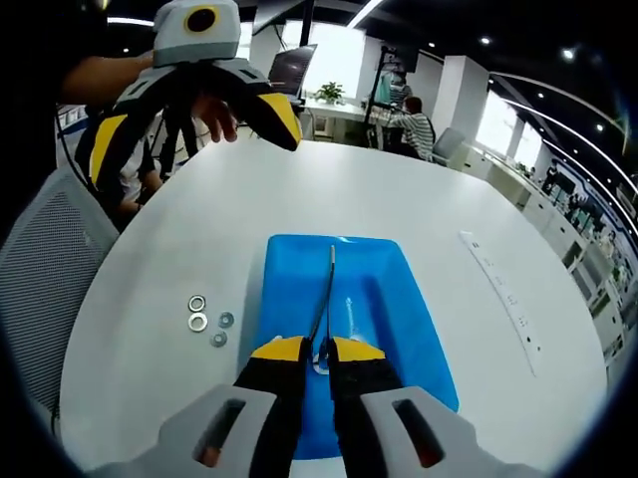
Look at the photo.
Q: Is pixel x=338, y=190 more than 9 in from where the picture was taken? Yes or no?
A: Yes.
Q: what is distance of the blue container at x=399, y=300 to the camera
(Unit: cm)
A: 17.4 cm.
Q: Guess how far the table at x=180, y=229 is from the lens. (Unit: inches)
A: 9.6 in.
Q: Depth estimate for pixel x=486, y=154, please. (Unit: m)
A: 2.216 m.
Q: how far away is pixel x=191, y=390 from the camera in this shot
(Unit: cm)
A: 11.0 cm.
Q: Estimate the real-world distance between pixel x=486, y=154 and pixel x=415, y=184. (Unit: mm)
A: 3093 mm.
